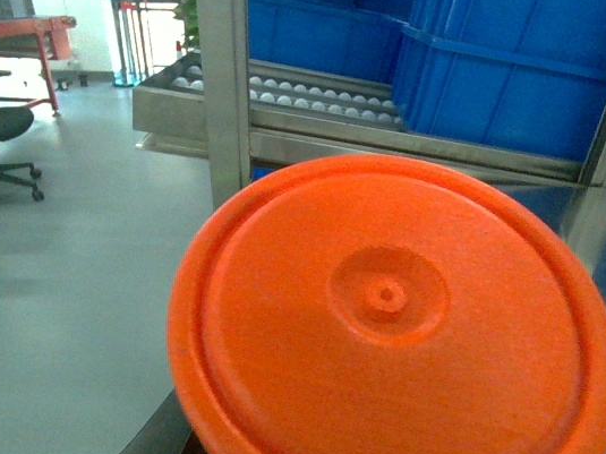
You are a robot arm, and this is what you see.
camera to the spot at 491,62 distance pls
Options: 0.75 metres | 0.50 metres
0.75 metres
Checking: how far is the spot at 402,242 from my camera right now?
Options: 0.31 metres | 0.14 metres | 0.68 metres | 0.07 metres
0.07 metres
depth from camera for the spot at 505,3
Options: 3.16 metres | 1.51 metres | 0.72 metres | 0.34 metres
0.72 metres
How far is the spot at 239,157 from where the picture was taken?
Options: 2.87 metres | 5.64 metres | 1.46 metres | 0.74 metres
0.74 metres
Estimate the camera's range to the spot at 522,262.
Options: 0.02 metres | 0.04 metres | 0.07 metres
0.07 metres
